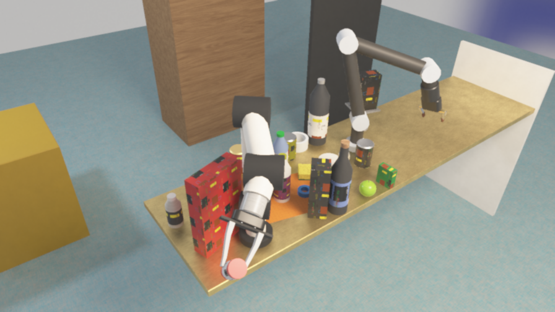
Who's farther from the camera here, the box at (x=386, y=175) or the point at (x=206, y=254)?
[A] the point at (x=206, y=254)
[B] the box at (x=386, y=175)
B
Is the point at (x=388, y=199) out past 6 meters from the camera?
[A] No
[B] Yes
A
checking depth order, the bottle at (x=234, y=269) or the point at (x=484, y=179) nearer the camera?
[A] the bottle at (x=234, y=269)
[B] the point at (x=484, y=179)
A
